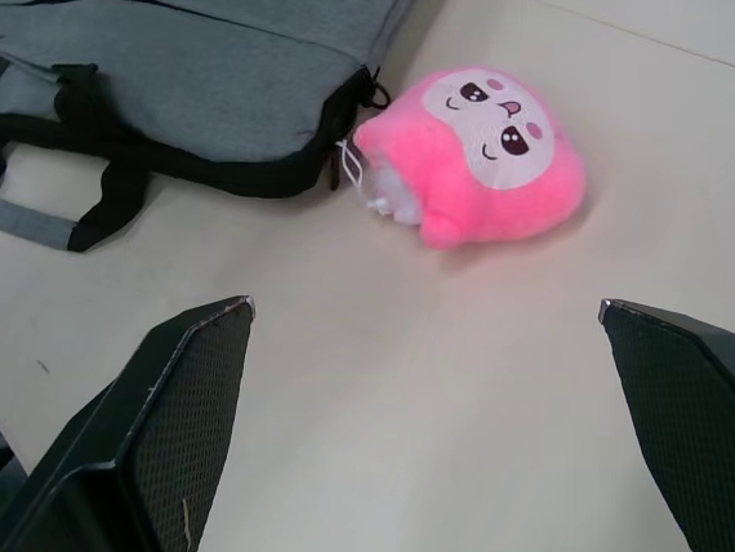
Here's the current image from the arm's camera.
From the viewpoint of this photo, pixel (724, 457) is 6.6 centimeters away.
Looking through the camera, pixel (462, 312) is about 20.5 centimeters away.
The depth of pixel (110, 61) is 29.8 centimeters.
